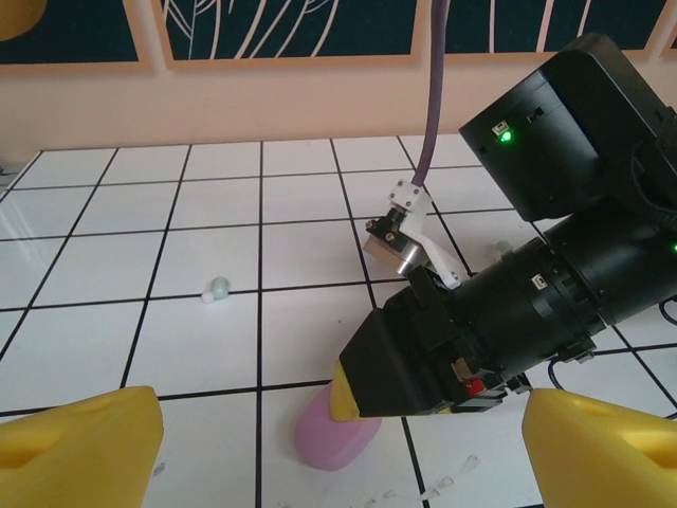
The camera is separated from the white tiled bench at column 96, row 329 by 0.343m.
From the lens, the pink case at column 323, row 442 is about 0.257m away.
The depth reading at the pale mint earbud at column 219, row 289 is 0.366m.
